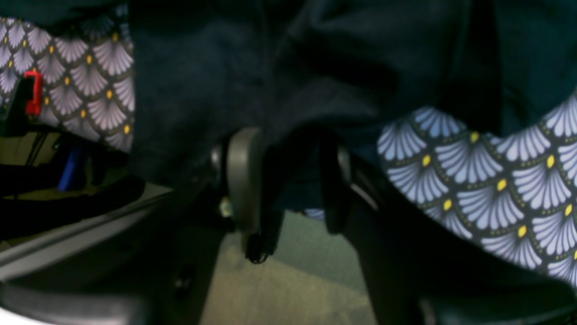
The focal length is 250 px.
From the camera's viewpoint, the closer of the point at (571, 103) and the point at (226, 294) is the point at (571, 103).
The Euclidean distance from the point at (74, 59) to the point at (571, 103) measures 29.5 cm.
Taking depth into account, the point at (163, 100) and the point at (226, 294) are 99.8 cm apart.
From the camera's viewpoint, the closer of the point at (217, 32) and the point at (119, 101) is the point at (217, 32).
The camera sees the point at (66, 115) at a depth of 17.9 cm.
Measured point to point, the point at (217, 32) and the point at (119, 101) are 8.4 cm apart.
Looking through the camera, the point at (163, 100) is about 15.0 cm away.
